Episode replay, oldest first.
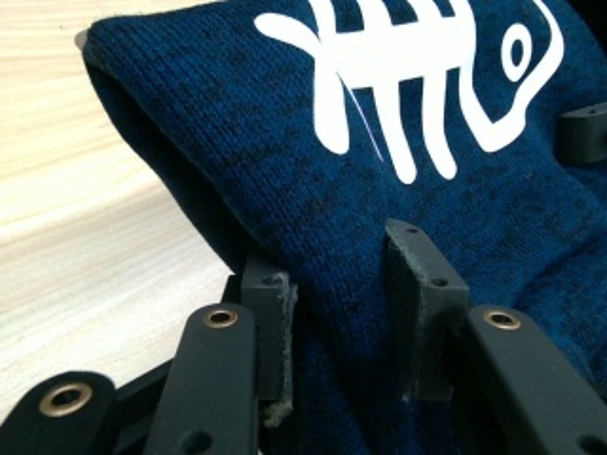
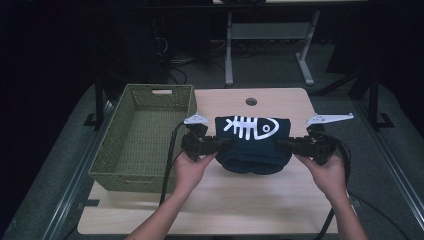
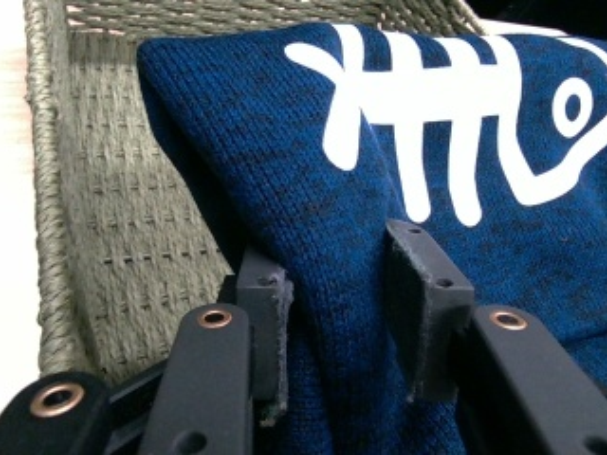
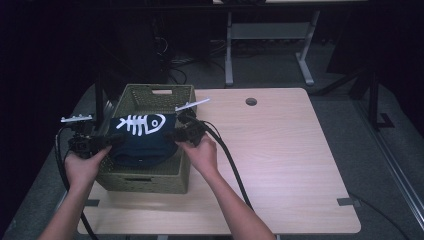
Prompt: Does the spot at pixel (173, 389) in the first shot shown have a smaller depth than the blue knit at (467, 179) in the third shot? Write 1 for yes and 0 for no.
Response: 1

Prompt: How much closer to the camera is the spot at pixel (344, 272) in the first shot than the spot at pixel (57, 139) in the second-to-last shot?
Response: 1.7 inches

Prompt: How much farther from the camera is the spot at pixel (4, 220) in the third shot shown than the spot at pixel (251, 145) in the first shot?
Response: 5.7 inches

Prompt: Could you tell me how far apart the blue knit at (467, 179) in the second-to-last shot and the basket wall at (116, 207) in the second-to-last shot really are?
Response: 7.8 inches

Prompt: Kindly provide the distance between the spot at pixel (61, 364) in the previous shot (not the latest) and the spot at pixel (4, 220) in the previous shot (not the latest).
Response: 7.2 inches

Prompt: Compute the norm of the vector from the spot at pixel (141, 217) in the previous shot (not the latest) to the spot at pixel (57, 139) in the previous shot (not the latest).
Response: 4.9 inches

